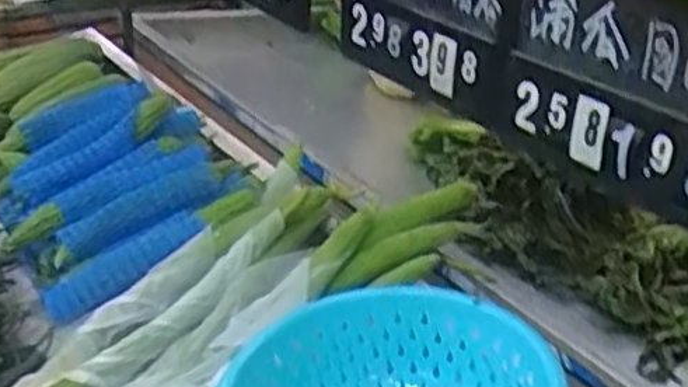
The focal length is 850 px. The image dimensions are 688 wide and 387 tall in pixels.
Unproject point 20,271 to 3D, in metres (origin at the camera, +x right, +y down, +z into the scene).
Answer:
(-0.459, 0.110, 1.191)

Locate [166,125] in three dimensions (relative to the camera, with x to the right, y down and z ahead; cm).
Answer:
(-29.2, -11.1, 138.1)

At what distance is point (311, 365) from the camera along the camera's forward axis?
91.6cm

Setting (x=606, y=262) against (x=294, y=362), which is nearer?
(x=294, y=362)

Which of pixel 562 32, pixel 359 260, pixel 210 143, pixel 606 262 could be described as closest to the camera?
pixel 562 32

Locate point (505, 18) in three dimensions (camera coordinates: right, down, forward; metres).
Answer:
(0.179, -0.194, 0.944)

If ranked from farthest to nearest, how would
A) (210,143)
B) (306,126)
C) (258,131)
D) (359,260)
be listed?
1. (306,126)
2. (258,131)
3. (210,143)
4. (359,260)

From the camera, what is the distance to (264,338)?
0.87m

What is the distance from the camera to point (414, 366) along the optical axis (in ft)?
3.02

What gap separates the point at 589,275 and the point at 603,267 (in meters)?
0.03

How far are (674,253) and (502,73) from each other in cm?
51.8

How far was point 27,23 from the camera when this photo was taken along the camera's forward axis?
7.561 feet

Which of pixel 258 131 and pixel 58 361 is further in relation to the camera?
pixel 258 131

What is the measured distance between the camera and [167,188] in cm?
123.6

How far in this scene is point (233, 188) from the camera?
1.27 m

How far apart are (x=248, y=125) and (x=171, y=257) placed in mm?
561

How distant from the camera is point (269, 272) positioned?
112.4 centimetres

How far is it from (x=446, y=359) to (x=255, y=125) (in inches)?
32.60

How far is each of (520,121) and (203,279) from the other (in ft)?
1.50

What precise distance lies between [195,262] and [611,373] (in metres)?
0.54

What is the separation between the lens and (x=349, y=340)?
93.1cm

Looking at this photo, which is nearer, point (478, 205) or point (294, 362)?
point (294, 362)

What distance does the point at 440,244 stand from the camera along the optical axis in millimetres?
1142
